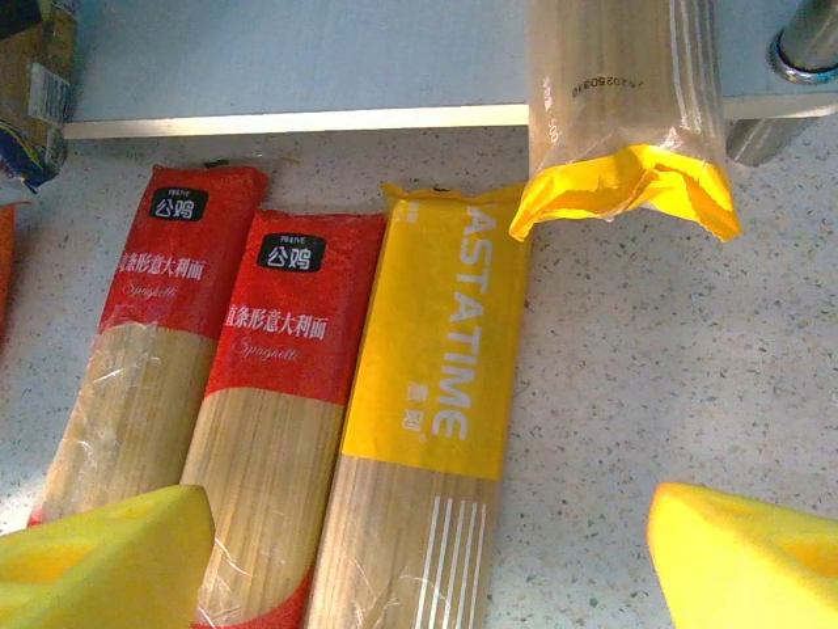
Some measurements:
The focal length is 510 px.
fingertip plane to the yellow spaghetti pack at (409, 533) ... 9.2 cm
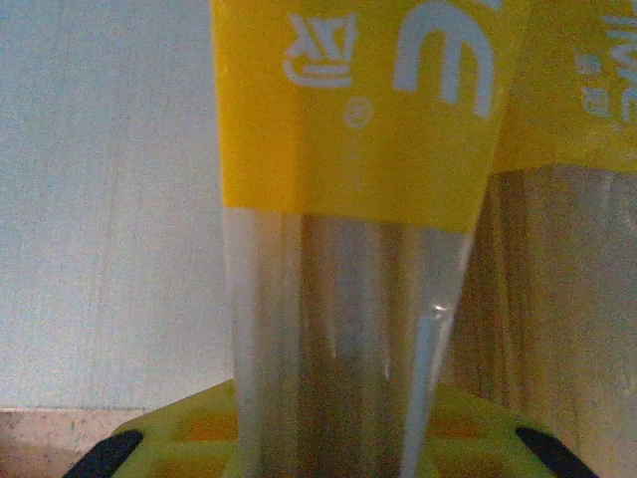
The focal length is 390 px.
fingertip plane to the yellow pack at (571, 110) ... 6.1 cm
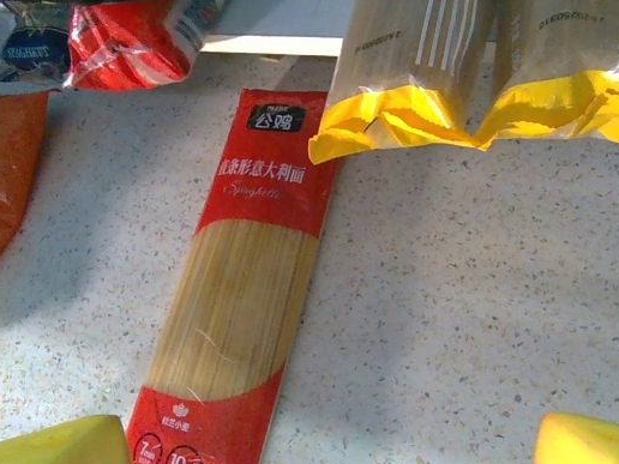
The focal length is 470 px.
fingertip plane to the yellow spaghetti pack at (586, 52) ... 13.8 cm
